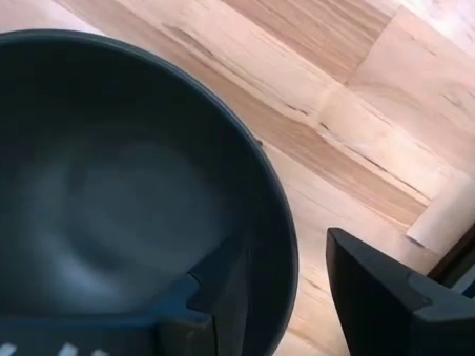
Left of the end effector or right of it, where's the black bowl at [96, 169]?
Left.
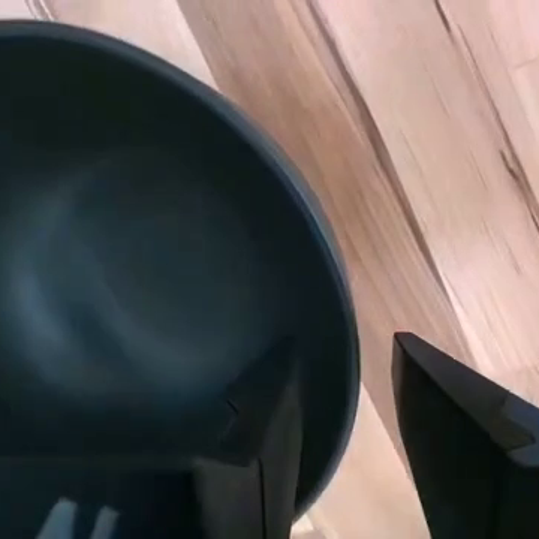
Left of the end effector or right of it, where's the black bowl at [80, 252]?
Left.
